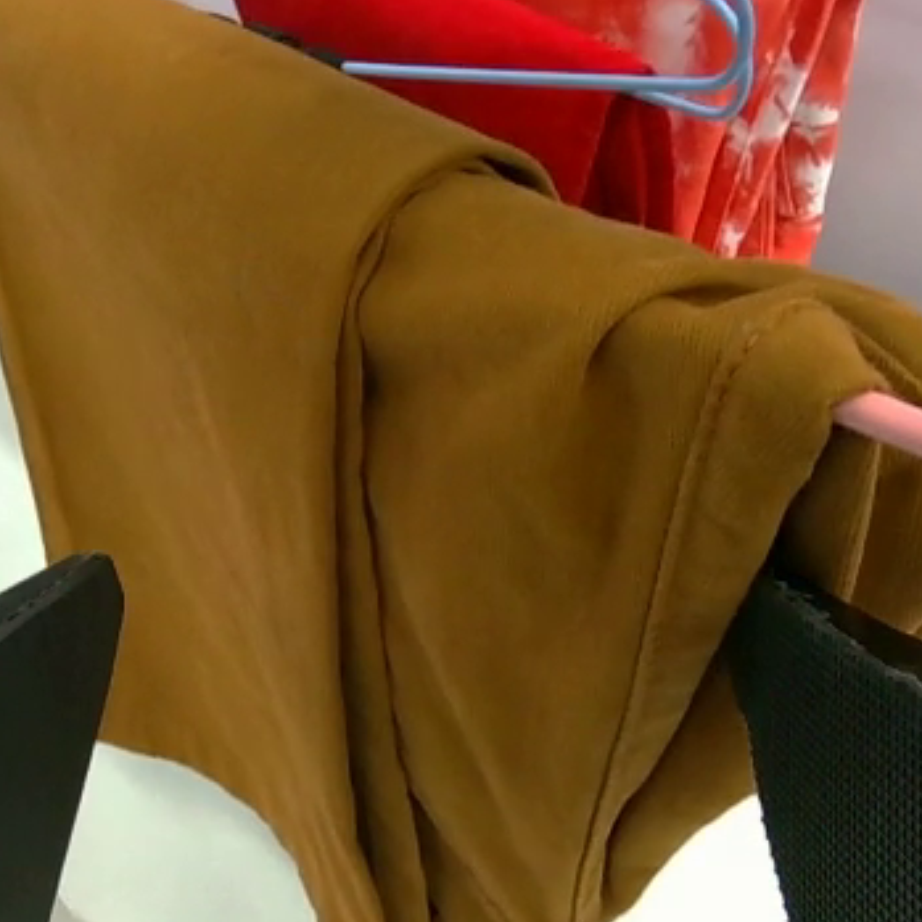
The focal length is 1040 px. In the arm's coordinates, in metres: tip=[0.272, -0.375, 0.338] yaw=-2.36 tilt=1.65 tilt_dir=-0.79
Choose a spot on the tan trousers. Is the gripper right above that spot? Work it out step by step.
Tan trousers: pixel (233, 394)
Going straight down, the gripper lands at: (413, 676)
Gap right in the picture ≈ -0.030 m
Gap up in the picture ≈ 0.037 m
Picture right, in the arm's axes = (cos(yaw), sin(yaw)) = (cos(-2.36), sin(-2.36)) = (-0.710, -0.704)
Picture up, in the arm's axes = (-sin(yaw), cos(yaw)) = (0.704, -0.710)
Move = gap right × picture right + gap up × picture up = -0.030 × (-0.710, -0.704) + 0.037 × (0.704, -0.710) = (0.047, -0.005) m
Goal = tip + move = (0.272, -0.375) + (0.047, -0.005) = (0.319, -0.380) m
Distance to move = √(0.047² + (-0.005)²) = 0.047 m
Lined up (within 0.02 m)? 0.047 ≥ 0.02, so no
